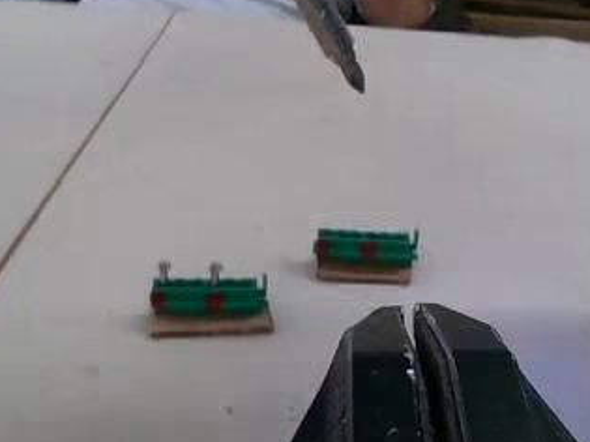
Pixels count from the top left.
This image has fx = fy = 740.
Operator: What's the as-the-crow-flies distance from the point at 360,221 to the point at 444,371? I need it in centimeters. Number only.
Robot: 31.5
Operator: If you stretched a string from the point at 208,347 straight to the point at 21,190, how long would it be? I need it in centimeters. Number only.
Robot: 16.6
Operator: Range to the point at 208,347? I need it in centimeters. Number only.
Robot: 30.3
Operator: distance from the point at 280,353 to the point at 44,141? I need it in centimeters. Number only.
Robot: 23.3
